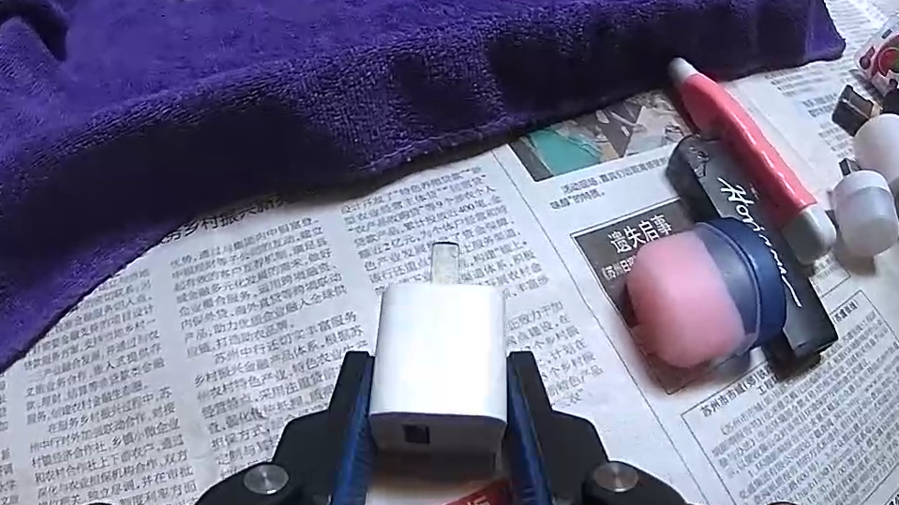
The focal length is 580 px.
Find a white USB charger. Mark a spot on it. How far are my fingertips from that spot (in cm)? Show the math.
Where the fingertips would meet: at (435, 374), depth: about 13.1 cm
White USB charger: at (438, 351), depth: about 10.5 cm
Forward = object depth - fingertip depth = 10.5 - 13.1 = -2.6 cm
Right of the fingertips: about 0.0 cm
Down from the fingertips: about -1.1 cm
Distance = sqrt(forward^2 + right^2 + down^2) = sqrt((-2.6)^2 + 0.0^2 + (-1.1)^2) = 2.8 cm
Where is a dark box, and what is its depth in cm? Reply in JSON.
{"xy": [704, 170], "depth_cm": 16.3}
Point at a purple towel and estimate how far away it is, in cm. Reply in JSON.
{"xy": [552, 38], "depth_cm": 16.2}
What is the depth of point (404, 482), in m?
0.115
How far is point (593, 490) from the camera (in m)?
0.072
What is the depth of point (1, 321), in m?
0.123
